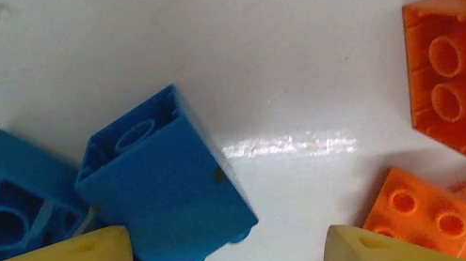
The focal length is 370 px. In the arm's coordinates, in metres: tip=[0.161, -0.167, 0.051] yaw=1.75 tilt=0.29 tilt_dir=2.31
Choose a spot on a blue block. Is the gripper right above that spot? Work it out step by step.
Blue block: pixel (152, 177)
Spot straight below the gripper: (222, 232)
Gap right in the picture ≈ -0.017 m
Gap up in the picture ≈ 0.019 m
Picture right, in the arm's axes = (cos(yaw), sin(yaw)) = (cos(1.75), sin(1.75)) = (-0.178, 0.984)
Picture up, in the arm's axes = (-sin(yaw), cos(yaw)) = (-0.984, -0.178)
Move = gap right × picture right + gap up × picture up = -0.017 × (-0.178, 0.984) + 0.019 × (-0.984, -0.178) = (-0.016, -0.020) m
New position = tip + move = (0.161, -0.167) + (-0.016, -0.020) = (0.145, -0.187) m
Distance to move = √((-0.016)² + (-0.020)²) = 0.026 m
Lined up (within 0.02 m)? 0.026 ≥ 0.02, so no
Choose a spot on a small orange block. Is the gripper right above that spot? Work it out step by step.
Small orange block: pixel (462, 35)
Spot straight below the gripper: (222, 232)
Gap right in the picture ≈ 0.076 m
Gap up in the picture ≈ 0.048 m
Picture right, in the arm's axes = (cos(yaw), sin(yaw)) = (cos(1.75), sin(1.75)) = (-0.178, 0.984)
Picture up, in the arm's axes = (-sin(yaw), cos(yaw)) = (-0.984, -0.178)
Move = gap right × picture right + gap up × picture up = 0.076 × (-0.178, 0.984) + 0.048 × (-0.984, -0.178) = (-0.061, 0.066) m
New position = tip + move = (0.161, -0.167) + (-0.061, 0.066) = (0.100, -0.101) m
Distance to move = √((-0.061)² + 0.066²) = 0.090 m
Lined up (within 0.02 m)? 0.090 ≥ 0.02, so no
